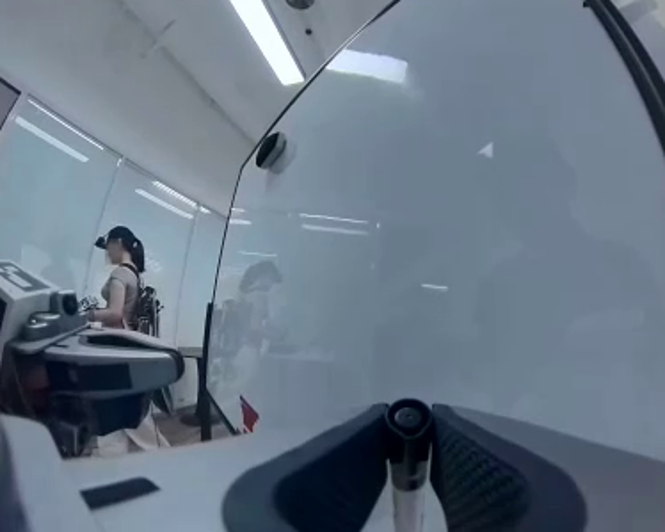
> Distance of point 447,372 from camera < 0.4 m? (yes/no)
yes
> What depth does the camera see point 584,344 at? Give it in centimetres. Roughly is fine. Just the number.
11
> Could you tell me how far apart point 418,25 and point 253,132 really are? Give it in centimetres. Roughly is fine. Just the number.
357
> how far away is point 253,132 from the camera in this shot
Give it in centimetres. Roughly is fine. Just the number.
341
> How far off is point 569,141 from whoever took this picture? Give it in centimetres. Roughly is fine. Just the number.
13
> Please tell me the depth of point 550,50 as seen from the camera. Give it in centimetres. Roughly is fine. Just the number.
14
